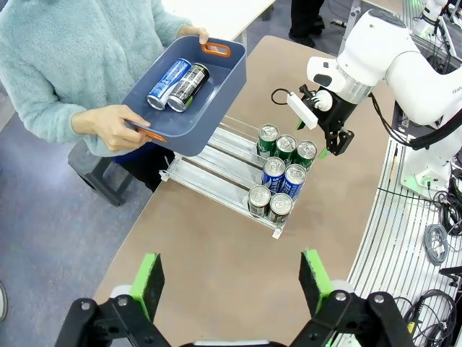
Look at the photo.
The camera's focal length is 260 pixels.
Assess: is the dark can @ <258, 194> too wide for a finger spread of 8.7 cm? Write 1 for yes and 0 for no. 0
Tell me the move, in the camera's own directions (left/right, up/down, forward/back), that brings the blue can @ <275, 166> to where the dark can @ <258, 194> is. left 3.9 cm, down 6.4 cm and back 0.6 cm
